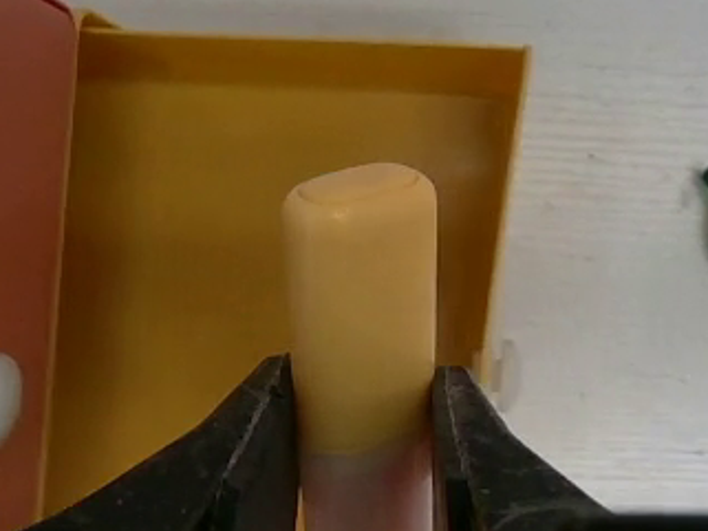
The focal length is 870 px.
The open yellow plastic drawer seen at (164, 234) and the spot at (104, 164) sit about 3.1 cm from each other.
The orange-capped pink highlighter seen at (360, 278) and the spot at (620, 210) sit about 17.7 cm from each other.
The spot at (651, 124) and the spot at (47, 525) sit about 24.4 cm from each other.
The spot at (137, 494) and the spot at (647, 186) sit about 23.0 cm from each other.
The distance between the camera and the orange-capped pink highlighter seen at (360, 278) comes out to 12.8 cm.
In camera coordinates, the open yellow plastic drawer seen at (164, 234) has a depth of 29.9 cm.
